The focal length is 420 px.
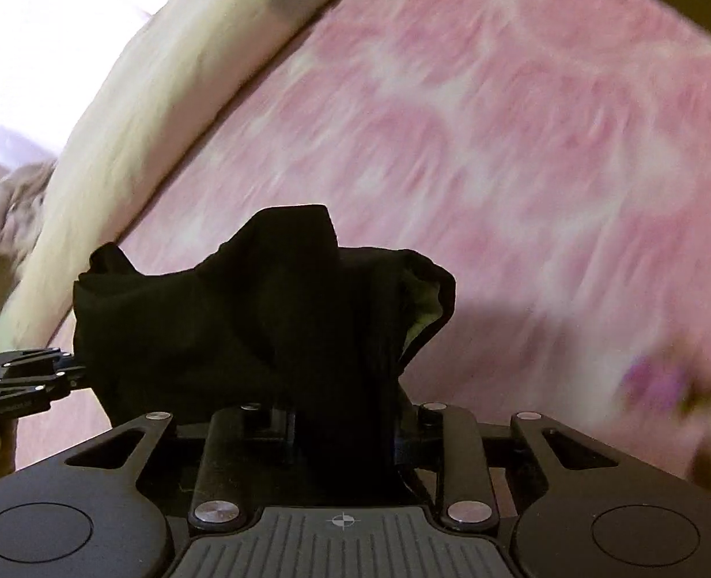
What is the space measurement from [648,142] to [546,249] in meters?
0.090

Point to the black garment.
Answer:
(258,323)

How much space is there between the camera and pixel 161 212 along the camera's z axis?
541mm

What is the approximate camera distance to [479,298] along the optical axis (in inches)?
9.10

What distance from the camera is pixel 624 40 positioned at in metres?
0.210

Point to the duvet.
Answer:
(160, 75)

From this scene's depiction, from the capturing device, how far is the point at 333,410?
0.397ft

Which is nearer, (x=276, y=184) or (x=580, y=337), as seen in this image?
(x=580, y=337)

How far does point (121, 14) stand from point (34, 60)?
414mm

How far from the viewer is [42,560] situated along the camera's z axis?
0.122ft

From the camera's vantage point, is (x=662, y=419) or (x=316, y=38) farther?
(x=316, y=38)

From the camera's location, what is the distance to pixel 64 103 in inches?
54.97

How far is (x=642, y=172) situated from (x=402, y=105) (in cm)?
19.5

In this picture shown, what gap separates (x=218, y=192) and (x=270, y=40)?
0.757ft

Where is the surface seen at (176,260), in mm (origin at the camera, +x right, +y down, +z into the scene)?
(-206, -33, 463)

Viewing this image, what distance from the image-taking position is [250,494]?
0.064 m

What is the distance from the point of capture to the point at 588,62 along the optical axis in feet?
0.738

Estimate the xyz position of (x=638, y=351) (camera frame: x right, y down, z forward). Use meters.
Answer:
(0.133, 0.029, 0.169)

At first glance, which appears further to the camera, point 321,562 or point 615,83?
point 615,83
